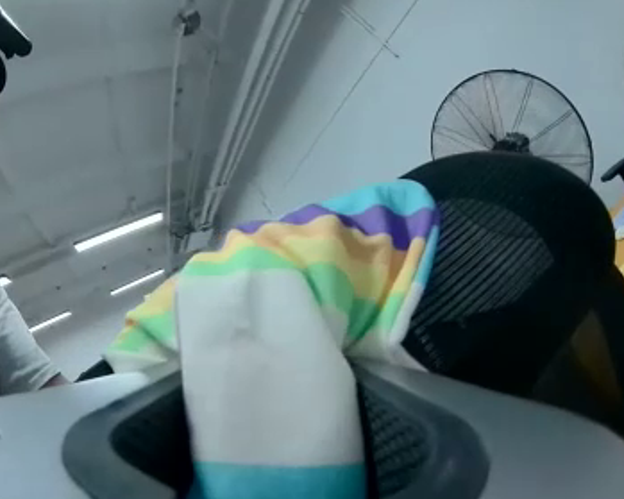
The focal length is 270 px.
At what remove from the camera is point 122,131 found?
243.5 centimetres

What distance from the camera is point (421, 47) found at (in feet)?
4.793

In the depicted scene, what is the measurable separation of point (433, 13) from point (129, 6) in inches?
93.34

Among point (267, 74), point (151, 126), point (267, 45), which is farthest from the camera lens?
point (151, 126)

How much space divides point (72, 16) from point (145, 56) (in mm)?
785

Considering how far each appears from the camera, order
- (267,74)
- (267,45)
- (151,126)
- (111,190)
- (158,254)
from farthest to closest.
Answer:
1. (158,254)
2. (111,190)
3. (151,126)
4. (267,74)
5. (267,45)

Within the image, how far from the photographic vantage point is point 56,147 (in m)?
2.007

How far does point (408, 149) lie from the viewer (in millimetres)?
1905

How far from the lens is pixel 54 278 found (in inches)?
127.81

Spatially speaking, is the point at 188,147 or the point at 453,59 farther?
the point at 188,147

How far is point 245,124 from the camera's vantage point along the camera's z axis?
7.997 feet

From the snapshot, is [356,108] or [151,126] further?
[151,126]

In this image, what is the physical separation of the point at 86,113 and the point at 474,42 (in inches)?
131.82

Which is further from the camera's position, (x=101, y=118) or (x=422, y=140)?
(x=101, y=118)

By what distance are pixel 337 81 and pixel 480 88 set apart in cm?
138.4

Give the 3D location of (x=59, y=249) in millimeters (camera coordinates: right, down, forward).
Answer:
(-3594, 93, 2963)

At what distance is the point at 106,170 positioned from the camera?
272.9 cm

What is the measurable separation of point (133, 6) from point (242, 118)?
4.736ft

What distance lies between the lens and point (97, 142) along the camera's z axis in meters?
2.329

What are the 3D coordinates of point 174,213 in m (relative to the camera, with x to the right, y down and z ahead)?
(-2.277, -0.565, 4.114)

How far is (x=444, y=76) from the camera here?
57.65 inches

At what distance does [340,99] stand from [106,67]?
2209mm

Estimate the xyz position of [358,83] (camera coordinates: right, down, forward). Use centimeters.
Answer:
(39.4, -130.0, 190.6)
